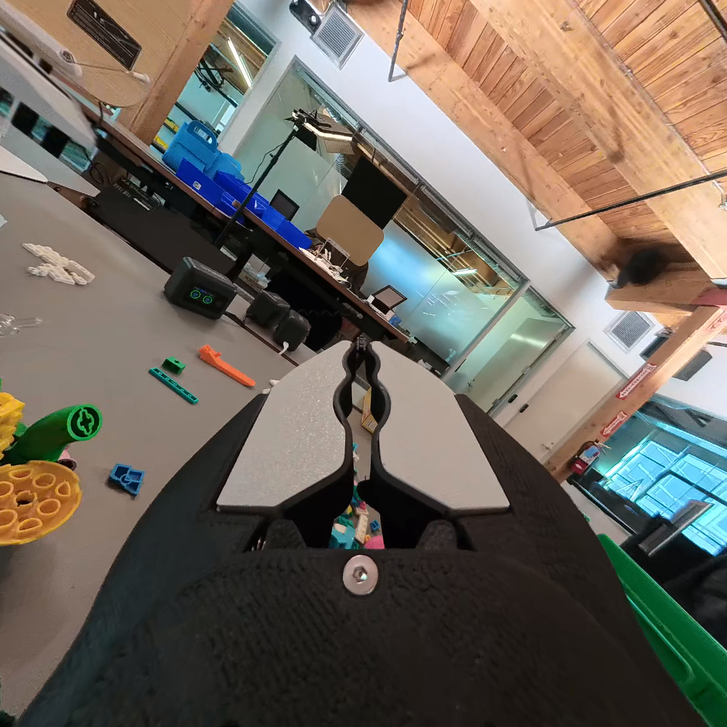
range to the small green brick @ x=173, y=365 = 29.0 centimetres
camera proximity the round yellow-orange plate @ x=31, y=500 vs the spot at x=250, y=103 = the round yellow-orange plate @ x=31, y=500
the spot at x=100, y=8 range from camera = 40.3 centimetres
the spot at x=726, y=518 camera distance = 380.5 centimetres
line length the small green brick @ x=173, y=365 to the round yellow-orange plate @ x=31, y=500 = 18.6 centimetres
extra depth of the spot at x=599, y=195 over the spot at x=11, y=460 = 333.9 centimetres
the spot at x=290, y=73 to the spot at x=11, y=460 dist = 459.1 centimetres
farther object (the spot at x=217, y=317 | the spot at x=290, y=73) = the spot at x=290, y=73
